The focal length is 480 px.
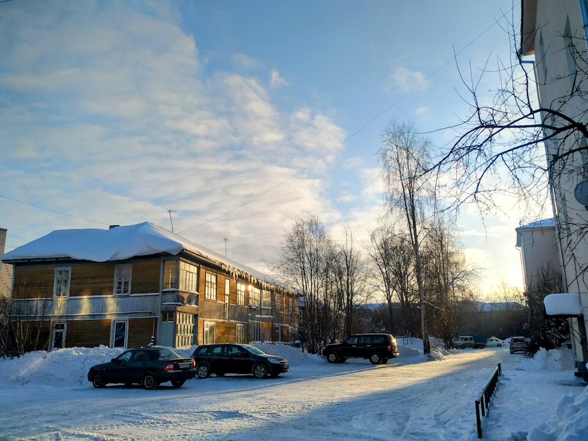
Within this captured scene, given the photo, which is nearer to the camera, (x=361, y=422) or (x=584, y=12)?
(x=584, y=12)

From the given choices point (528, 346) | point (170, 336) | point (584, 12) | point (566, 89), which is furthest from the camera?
point (528, 346)

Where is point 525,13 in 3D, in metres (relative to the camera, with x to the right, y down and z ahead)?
(7.72, -6.91, 16.12)

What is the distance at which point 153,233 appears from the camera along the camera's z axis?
2847 cm

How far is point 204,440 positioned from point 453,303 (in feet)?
128

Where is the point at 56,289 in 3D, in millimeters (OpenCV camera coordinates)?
(-14133, 4080, 28797)

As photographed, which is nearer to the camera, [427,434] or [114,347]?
[427,434]

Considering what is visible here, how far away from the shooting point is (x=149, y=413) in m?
11.1

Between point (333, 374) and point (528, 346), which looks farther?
point (528, 346)

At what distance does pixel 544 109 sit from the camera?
6.13m

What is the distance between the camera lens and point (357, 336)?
102ft

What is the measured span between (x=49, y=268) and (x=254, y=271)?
713 inches

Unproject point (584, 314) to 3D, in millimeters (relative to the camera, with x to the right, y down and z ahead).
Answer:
(8580, 2768, 14266)

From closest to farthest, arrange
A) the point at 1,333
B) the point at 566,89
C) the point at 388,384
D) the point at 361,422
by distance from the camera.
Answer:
the point at 361,422 → the point at 566,89 → the point at 388,384 → the point at 1,333

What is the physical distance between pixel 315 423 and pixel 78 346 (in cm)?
2188

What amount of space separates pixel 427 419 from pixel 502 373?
38.3 feet

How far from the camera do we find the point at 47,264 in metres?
29.2

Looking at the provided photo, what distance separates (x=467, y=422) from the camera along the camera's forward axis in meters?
9.46

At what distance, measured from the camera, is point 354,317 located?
48.4 m

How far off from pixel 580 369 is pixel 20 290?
2874cm

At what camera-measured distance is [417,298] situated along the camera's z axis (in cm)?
3794

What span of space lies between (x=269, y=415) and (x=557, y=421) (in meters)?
5.82

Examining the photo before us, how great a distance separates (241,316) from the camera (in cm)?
3650
